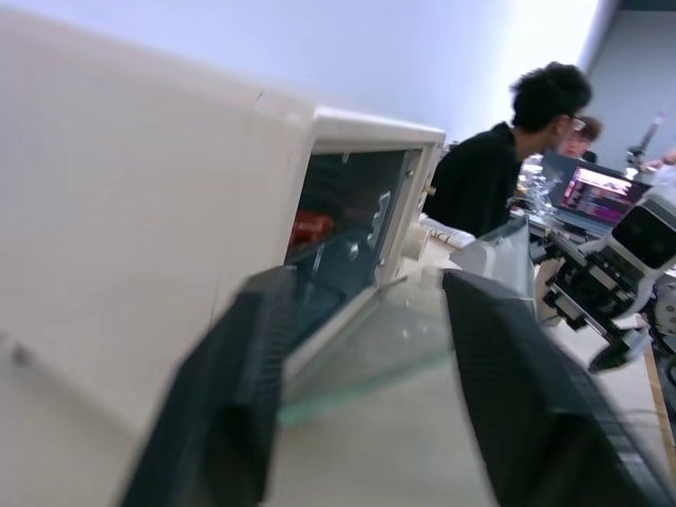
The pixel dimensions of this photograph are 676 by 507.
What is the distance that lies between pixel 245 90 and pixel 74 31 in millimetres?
96

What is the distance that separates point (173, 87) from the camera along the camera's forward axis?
0.523 ft

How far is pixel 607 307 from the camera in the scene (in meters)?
0.342

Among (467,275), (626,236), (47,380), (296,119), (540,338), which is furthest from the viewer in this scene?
(626,236)

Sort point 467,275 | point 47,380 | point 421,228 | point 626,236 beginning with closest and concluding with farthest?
1. point 467,275
2. point 47,380
3. point 626,236
4. point 421,228

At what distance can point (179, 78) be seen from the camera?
0.521 ft

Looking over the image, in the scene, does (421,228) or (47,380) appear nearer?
(47,380)

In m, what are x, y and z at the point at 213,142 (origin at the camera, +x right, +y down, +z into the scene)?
(-0.047, -0.043, 0.158)

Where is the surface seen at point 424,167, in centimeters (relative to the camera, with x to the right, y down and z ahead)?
(8.5, -8.7, 41.2)

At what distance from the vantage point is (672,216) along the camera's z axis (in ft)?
1.026

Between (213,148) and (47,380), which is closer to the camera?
(213,148)

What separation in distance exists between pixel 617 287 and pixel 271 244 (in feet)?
1.022

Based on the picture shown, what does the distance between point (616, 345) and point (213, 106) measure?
35.6cm

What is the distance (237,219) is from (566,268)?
30.6 cm

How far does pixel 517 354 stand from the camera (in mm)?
69

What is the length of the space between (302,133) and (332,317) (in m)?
0.236

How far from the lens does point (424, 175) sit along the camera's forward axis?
1.374 feet

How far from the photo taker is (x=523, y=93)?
3.610ft

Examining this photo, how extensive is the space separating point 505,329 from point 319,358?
0.264m

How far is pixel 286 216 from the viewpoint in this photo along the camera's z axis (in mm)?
156

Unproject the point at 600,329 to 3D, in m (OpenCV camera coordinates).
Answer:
(0.221, 0.062, 0.347)

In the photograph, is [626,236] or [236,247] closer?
[236,247]

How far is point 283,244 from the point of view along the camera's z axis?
0.526 feet
